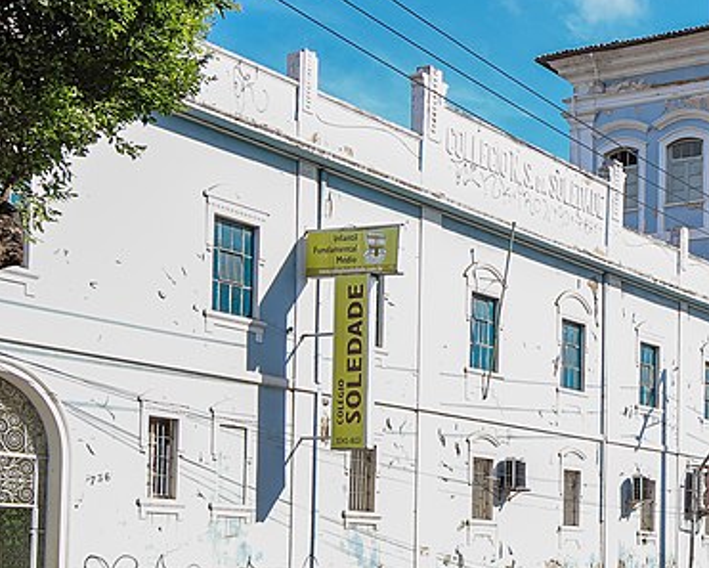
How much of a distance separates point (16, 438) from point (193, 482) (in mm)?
3224

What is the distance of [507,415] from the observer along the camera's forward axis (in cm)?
3183

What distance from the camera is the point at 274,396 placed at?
1009 inches

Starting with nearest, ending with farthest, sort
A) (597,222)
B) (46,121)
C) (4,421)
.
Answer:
1. (46,121)
2. (4,421)
3. (597,222)

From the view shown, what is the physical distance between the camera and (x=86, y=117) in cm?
1341

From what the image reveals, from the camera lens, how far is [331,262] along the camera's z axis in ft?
85.2

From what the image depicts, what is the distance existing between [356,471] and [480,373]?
4.53m

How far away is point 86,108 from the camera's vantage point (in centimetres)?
1364

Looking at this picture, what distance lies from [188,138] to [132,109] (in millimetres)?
10583

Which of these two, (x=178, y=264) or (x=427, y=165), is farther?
(x=427, y=165)

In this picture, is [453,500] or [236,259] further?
[453,500]

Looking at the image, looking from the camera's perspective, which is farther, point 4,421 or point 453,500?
point 453,500

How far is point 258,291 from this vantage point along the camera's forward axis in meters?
25.5

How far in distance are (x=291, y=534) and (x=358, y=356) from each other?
305 centimetres

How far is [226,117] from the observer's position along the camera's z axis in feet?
81.0

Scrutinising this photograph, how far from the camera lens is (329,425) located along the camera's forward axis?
87.2 ft

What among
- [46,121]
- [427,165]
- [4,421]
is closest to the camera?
[46,121]

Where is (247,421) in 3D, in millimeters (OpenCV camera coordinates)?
(-1656, 2133, 25027)

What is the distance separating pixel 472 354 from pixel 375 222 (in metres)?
3.95

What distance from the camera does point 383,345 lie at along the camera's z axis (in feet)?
92.4

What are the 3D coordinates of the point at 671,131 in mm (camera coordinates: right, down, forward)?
(9652, -4648, 49111)

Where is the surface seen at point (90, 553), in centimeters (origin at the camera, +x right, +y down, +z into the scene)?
(-358, 366, 2196)

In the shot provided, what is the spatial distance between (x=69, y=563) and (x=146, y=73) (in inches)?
401
